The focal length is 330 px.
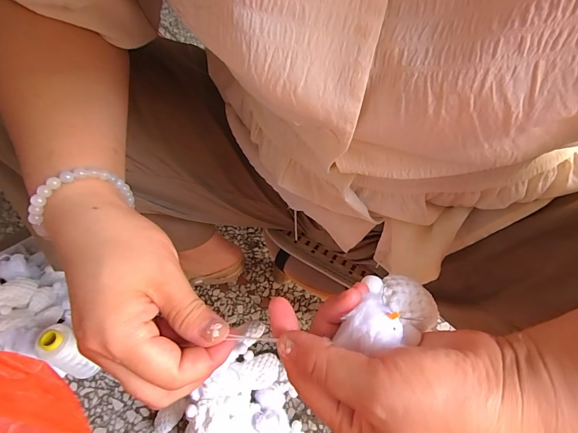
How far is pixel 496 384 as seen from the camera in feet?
0.438

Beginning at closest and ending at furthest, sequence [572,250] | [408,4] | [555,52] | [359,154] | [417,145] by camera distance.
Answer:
[555,52] < [408,4] < [417,145] < [359,154] < [572,250]

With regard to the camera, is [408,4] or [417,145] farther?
[417,145]

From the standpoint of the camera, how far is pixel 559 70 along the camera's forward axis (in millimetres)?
123

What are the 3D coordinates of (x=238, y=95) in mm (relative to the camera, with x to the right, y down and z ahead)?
(-45, -106, 293)

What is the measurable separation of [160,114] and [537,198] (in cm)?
32.1

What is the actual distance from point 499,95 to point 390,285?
0.125 m

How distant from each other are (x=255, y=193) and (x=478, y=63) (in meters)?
0.260

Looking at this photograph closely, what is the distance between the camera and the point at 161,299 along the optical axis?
0.575 feet

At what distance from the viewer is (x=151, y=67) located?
1.024 feet

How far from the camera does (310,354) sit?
0.154 metres

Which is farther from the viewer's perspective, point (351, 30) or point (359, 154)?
point (359, 154)

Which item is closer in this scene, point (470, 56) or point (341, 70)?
point (470, 56)

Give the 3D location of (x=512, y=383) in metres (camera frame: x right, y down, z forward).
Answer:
(0.089, 0.067, 0.133)

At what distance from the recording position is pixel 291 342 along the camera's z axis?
163 millimetres

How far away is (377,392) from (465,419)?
0.033 metres

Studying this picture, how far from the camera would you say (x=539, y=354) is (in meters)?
0.143

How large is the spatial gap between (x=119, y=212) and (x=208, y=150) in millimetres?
168

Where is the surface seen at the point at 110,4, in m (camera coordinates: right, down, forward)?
(-0.116, -0.138, 0.218)

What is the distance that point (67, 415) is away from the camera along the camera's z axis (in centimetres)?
15.9

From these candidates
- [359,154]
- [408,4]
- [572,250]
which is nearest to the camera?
[408,4]

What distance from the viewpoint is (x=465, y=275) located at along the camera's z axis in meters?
0.281

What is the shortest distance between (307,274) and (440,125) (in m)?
0.318
